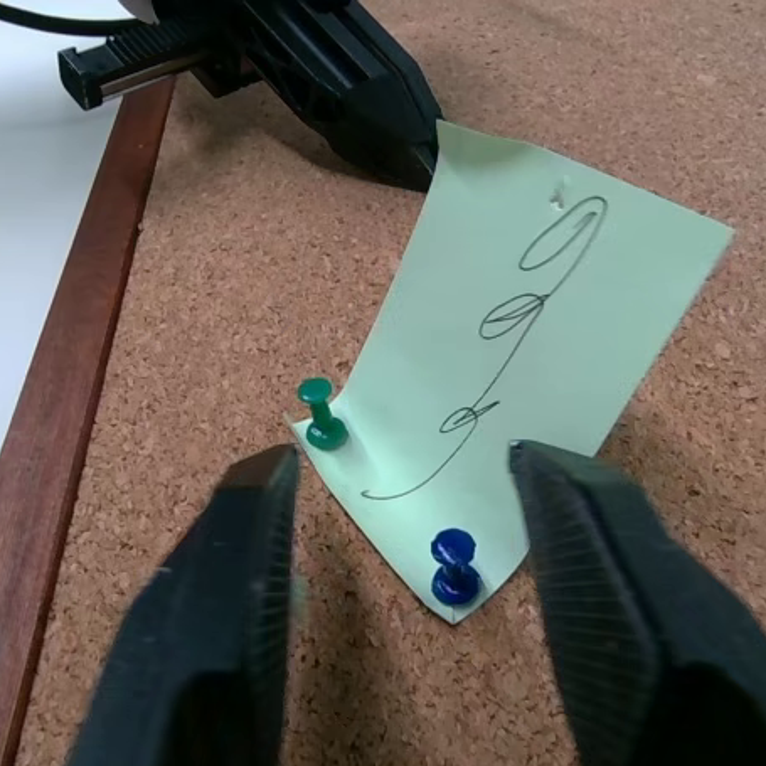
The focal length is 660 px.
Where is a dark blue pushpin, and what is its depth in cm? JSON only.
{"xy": [452, 563], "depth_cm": 10.0}
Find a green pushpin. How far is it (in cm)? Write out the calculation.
Pixel: (320, 416)
Endpoints: (316, 378), (330, 449)
Size in the image = √((330 − 316)² + (449 − 378)²) = 72 px
True size ≈ 1.5 cm
Distance = focal length × true size ÷ size in the image = 660 × 1.5 ÷ 72 = 13.8 cm
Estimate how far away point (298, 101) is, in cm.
18.3
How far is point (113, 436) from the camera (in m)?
0.139
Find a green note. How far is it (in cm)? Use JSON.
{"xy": [526, 362], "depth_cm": 10.9}
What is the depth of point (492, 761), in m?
0.093
